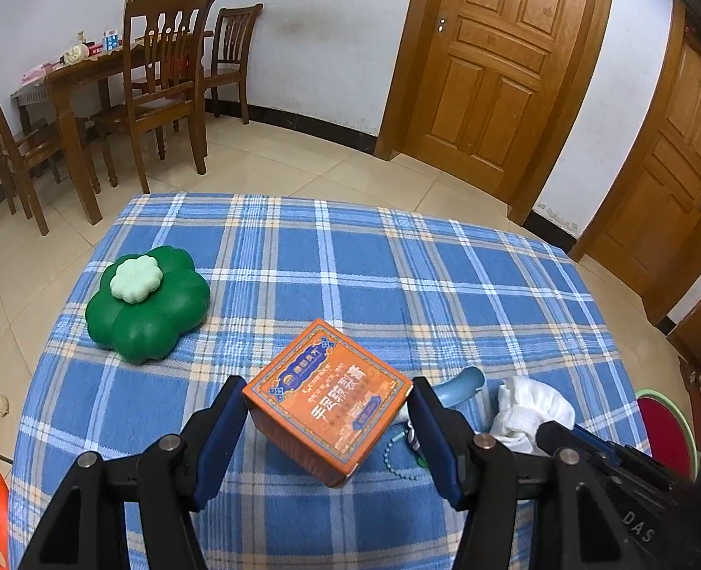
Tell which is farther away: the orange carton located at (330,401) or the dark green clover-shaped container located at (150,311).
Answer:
dark green clover-shaped container
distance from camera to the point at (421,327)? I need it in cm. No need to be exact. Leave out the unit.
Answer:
23
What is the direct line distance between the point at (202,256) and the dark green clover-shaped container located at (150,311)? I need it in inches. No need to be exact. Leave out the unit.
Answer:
3
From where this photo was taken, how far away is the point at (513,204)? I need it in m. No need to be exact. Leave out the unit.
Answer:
1.59
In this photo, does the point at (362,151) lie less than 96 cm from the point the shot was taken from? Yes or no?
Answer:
no
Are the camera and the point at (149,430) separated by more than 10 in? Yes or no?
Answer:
no
